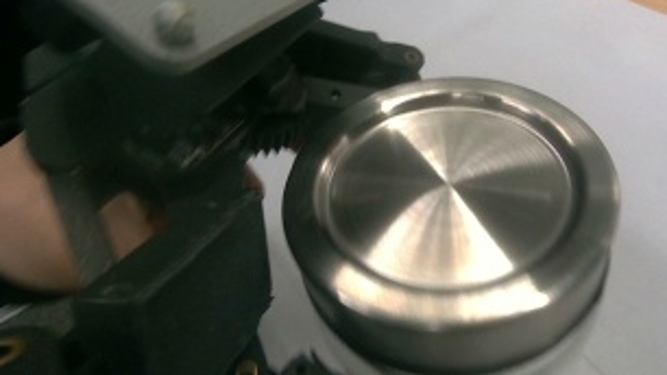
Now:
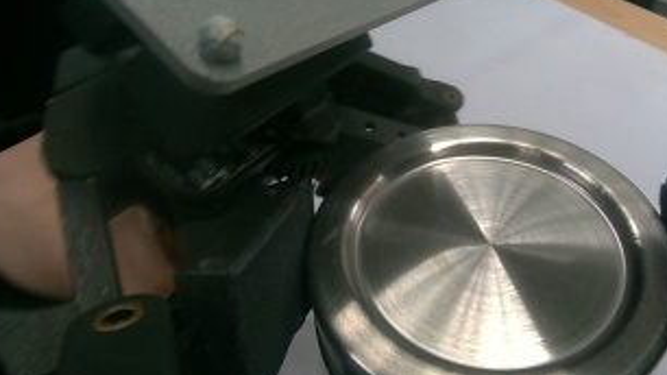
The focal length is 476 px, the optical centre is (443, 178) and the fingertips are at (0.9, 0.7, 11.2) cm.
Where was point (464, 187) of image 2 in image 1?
[421, 137]
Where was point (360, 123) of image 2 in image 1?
[326, 91]
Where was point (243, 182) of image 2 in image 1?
[220, 157]
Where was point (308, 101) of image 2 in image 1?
[272, 75]
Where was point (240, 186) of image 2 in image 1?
[219, 162]
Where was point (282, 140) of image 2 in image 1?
[251, 115]
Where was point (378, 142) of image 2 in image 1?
[342, 107]
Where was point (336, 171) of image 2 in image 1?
[306, 138]
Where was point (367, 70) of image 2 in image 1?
[324, 39]
